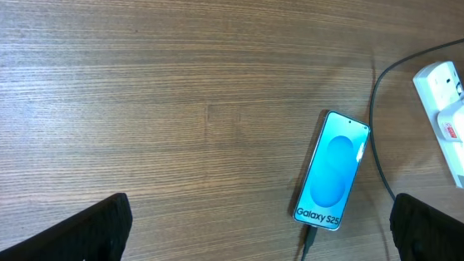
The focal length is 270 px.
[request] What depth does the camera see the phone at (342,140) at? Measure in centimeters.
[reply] roughly 35 cm
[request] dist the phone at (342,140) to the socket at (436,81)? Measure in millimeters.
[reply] roughly 163 mm
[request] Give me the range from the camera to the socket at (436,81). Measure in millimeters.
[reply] roughly 375 mm
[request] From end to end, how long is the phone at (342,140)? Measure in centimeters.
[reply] roughly 15 cm
